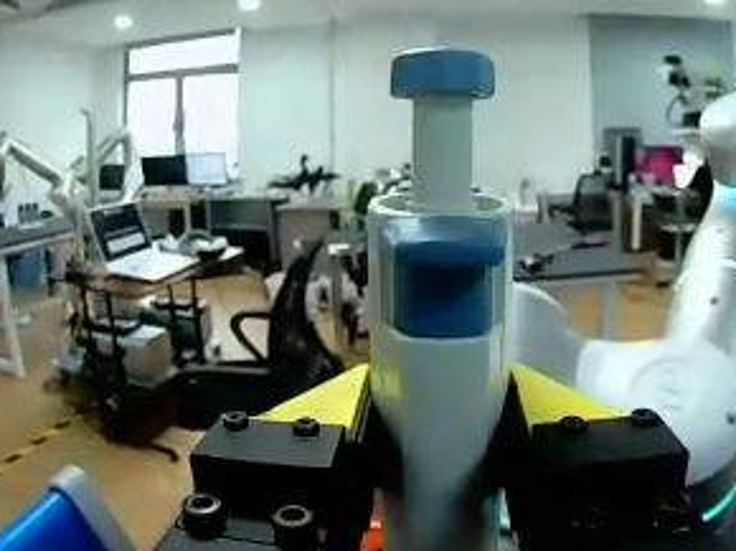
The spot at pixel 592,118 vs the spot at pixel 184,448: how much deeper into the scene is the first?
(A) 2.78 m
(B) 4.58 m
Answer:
A
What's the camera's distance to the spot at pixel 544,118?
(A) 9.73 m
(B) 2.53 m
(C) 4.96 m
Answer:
C
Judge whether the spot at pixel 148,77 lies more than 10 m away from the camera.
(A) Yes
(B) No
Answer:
B
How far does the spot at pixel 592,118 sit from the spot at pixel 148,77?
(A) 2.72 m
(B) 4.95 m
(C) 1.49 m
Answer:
B
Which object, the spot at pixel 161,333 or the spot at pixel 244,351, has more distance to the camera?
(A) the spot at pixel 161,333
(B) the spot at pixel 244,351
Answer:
B
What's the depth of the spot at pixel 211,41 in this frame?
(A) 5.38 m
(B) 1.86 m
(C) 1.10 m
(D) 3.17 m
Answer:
A
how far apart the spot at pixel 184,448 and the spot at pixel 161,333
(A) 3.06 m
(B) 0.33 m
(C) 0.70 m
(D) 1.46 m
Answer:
C
